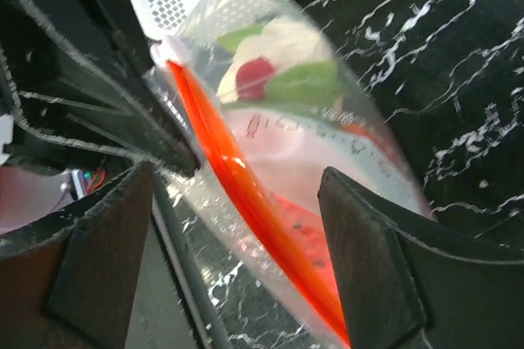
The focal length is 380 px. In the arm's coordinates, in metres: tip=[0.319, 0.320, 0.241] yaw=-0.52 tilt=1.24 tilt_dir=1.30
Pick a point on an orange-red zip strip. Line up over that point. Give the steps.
Orange-red zip strip: pixel (237, 183)
Where the gripper would land: (231, 173)
Offset right in the picture: about 0.003 m
Offset up in the picture: about -0.004 m
Picture right, in the arm's axes = (cos(yaw), sin(yaw)) = (cos(-0.52), sin(-0.52)) = (0.868, -0.497)
Picture up, in the arm's axes = (-sin(yaw), cos(yaw)) = (0.497, 0.868)
Move = offset right * picture right + offset up * picture up = 0.003 * (0.868, -0.497) + (-0.004) * (0.497, 0.868) = (0.001, -0.005) m
Target = tip + move = (0.319, 0.320) + (0.001, -0.005) = (0.320, 0.315) m
Length of the move = sqrt(0.001^2 + (-0.005)^2) = 0.005 m
Lined up already (within 0.02 m)? 0.005 < 0.02, so yes
